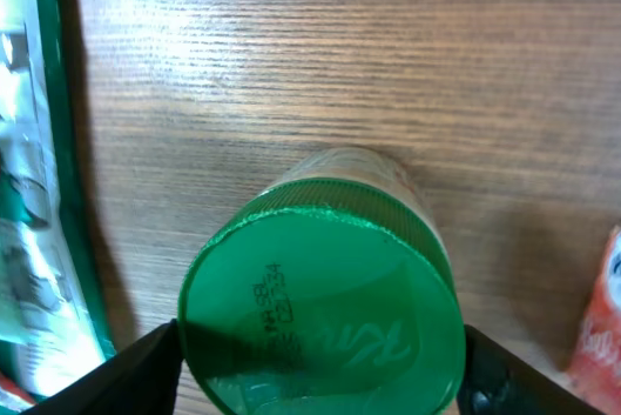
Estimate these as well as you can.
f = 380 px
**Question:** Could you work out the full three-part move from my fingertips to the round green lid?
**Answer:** 0.1 cm to the right, then 1.4 cm up, then 1.0 cm back

